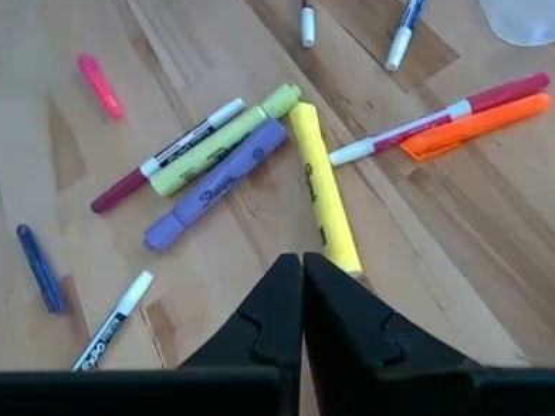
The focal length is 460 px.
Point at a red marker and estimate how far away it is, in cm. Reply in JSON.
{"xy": [528, 85], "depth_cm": 26.9}
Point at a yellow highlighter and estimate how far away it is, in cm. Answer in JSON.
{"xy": [339, 249], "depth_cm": 26.0}
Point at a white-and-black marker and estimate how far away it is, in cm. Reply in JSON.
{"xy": [141, 283], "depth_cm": 30.6}
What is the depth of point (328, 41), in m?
0.341
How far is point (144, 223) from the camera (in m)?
0.331
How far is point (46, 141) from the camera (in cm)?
40.0
